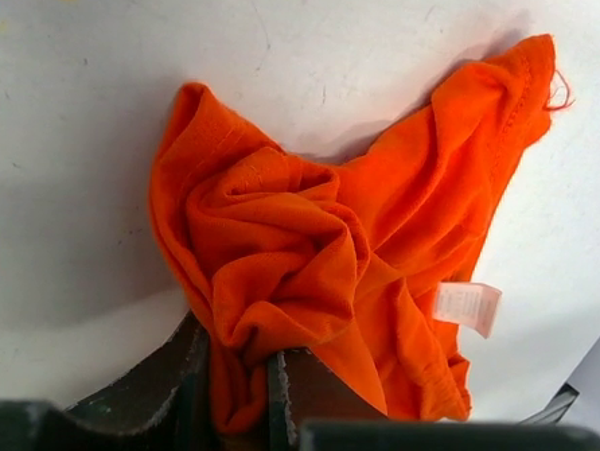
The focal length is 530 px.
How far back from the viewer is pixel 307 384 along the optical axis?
0.087m

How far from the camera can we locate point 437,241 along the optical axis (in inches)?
8.44

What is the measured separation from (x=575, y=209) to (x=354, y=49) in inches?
8.94

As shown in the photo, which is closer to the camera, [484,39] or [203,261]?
[203,261]

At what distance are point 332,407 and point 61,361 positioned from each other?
4.03 inches

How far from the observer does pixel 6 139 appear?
10.7cm

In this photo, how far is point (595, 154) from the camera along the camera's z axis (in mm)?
292

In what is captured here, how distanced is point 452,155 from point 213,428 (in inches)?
5.20

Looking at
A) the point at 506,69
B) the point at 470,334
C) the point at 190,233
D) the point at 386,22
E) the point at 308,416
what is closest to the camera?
the point at 308,416

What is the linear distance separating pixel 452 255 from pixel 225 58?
0.138 metres

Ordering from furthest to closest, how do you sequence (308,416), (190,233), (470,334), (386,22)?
1. (470,334)
2. (386,22)
3. (190,233)
4. (308,416)

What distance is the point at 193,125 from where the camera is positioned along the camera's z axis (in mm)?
125

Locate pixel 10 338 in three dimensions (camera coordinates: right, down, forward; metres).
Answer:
(-0.076, 0.030, 0.132)

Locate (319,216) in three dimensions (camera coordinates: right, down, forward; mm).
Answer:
(5, -2, 140)

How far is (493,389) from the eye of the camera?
433mm

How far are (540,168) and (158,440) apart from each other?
0.249 m

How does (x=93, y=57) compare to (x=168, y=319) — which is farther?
(x=168, y=319)

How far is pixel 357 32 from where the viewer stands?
14.9 cm

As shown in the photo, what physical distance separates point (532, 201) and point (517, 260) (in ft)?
0.154

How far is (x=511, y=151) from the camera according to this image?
21.0 cm

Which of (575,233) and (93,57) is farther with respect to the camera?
(575,233)

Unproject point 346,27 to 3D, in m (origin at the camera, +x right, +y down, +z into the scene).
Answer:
(0.012, -0.053, 0.146)

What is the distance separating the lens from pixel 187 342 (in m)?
0.108
